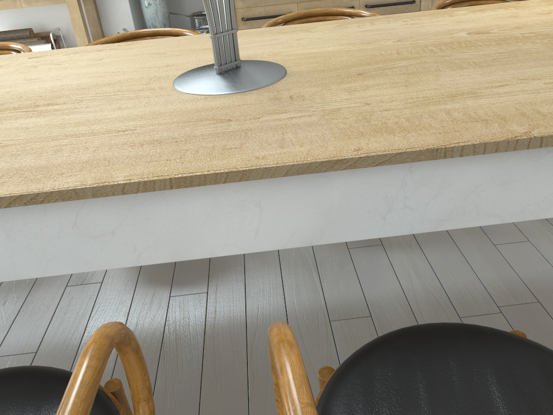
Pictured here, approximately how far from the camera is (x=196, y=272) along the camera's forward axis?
72.4 inches

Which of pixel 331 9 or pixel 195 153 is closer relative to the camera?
pixel 195 153

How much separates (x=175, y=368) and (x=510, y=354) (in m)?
0.97

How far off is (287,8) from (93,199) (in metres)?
3.41

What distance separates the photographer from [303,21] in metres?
2.20

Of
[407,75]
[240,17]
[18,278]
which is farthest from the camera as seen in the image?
[240,17]

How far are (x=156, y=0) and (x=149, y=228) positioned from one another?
389cm

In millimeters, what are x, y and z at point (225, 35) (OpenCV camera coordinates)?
(-114, -383, 1103)

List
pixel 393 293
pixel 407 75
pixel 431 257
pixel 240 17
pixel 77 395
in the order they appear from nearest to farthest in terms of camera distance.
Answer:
pixel 77 395
pixel 407 75
pixel 393 293
pixel 431 257
pixel 240 17

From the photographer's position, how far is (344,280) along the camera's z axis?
172 cm

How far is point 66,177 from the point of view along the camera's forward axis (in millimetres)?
762

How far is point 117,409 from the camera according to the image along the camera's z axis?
804 millimetres

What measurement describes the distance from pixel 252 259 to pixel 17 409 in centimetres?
114

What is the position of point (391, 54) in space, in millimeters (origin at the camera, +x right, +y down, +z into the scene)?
(280, -370, 1197)

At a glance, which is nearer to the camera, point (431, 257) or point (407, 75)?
point (407, 75)

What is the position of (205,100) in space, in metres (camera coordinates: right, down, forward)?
(-0.15, -0.22, 1.02)

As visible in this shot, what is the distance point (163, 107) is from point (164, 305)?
887 millimetres

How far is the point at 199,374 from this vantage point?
1.43 metres

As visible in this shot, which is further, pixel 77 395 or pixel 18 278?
pixel 18 278

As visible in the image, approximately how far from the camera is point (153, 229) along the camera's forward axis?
32.8 inches

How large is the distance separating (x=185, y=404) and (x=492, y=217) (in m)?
0.94

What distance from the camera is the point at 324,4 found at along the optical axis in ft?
12.5

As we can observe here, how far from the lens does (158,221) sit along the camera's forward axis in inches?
32.6
